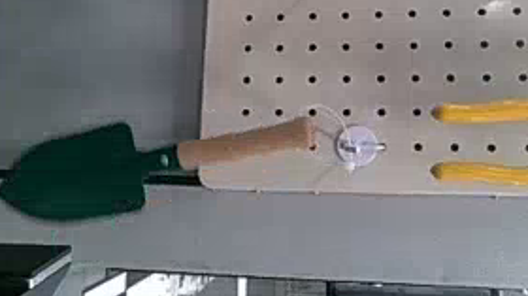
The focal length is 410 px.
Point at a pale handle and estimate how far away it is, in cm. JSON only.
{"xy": [291, 136], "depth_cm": 24.8}
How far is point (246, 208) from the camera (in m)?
0.370
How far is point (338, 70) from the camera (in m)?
0.354
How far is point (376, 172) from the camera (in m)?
0.335
